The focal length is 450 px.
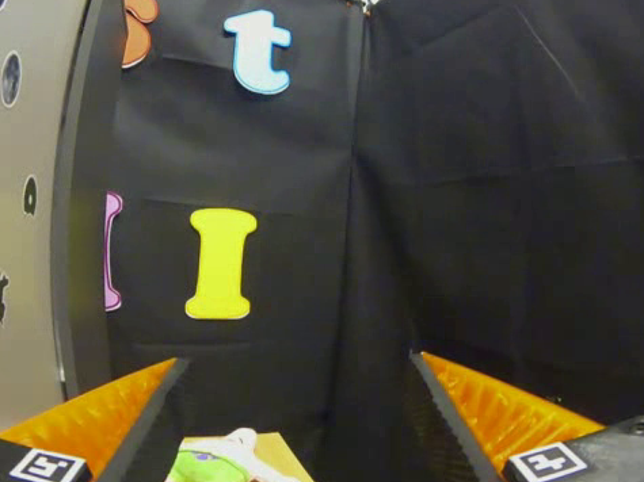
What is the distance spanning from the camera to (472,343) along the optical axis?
0.798 meters

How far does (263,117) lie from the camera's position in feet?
3.498

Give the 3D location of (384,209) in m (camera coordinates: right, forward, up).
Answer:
(0.156, 1.068, 0.087)

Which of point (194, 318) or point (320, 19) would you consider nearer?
point (194, 318)

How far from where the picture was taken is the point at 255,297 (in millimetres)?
1091

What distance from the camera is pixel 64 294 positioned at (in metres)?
0.428

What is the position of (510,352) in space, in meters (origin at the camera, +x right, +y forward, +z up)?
(0.338, 0.714, -0.241)

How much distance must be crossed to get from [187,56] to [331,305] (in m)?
0.847

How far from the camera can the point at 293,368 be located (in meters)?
1.159

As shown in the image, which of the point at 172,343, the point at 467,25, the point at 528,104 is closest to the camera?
the point at 528,104

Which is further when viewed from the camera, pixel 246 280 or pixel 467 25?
pixel 246 280

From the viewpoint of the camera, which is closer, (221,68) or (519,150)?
(519,150)

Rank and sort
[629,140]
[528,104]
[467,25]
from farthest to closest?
[467,25] → [528,104] → [629,140]

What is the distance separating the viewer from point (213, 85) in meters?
0.995

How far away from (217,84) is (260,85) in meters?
0.119

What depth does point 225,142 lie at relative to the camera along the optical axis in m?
1.022

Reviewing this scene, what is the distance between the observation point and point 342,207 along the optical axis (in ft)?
3.900

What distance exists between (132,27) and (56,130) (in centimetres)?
67.7

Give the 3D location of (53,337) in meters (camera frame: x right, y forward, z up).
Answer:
(-0.299, 0.417, -0.140)

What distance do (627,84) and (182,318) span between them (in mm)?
1059

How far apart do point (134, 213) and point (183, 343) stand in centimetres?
37.8

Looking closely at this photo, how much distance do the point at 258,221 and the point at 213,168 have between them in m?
0.188

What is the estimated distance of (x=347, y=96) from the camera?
1182 millimetres
